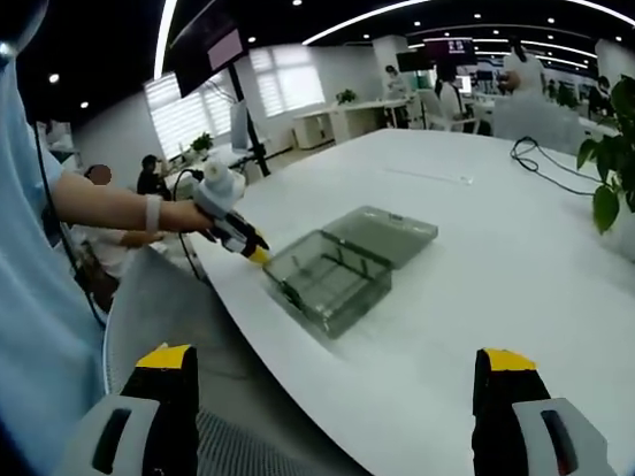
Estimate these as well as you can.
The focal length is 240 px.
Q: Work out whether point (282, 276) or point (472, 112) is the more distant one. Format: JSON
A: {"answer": "point (472, 112)"}
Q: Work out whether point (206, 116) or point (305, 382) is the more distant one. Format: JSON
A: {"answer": "point (206, 116)"}
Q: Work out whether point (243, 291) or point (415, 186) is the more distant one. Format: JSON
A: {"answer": "point (415, 186)"}
